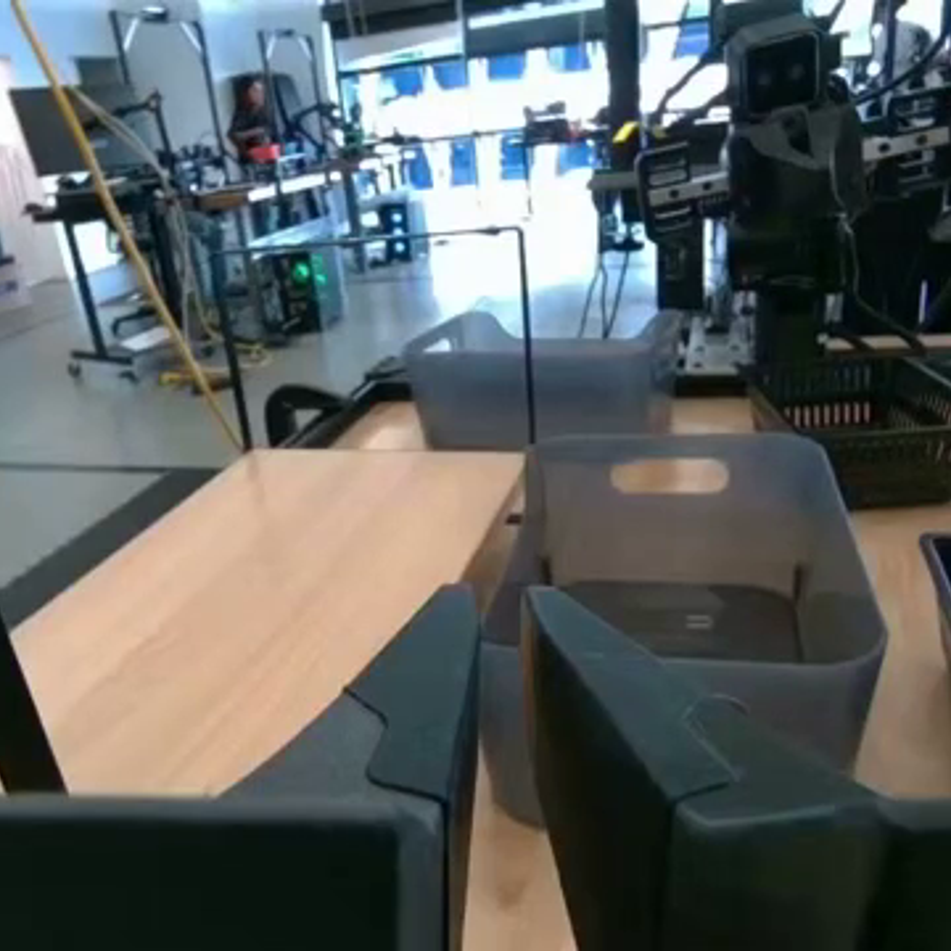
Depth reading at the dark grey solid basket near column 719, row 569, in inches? 17.5 inches
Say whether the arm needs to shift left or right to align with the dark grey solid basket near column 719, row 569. right
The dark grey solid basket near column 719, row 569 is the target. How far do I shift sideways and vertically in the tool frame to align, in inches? right 5.7 inches, down 5.5 inches
